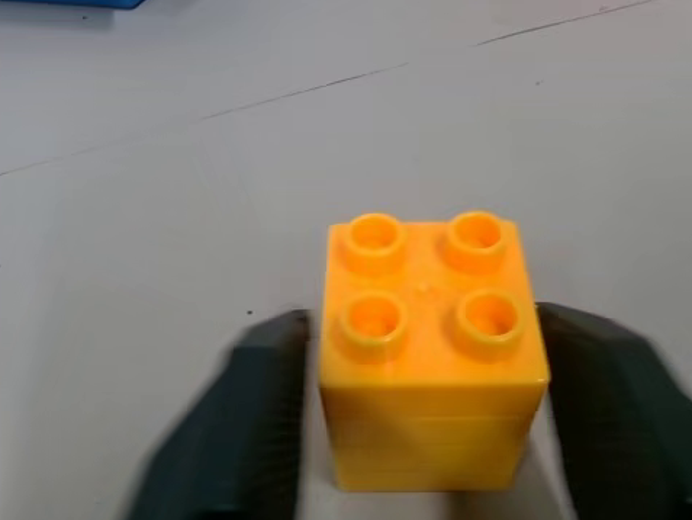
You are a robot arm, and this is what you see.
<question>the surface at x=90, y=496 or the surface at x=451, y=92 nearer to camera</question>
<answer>the surface at x=90, y=496</answer>
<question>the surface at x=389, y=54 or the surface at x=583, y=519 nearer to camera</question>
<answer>the surface at x=583, y=519</answer>
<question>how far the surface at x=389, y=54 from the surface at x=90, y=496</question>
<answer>16.5 cm</answer>
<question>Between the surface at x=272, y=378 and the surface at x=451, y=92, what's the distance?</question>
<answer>13.6 cm</answer>
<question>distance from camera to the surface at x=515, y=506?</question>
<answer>9.2 cm</answer>
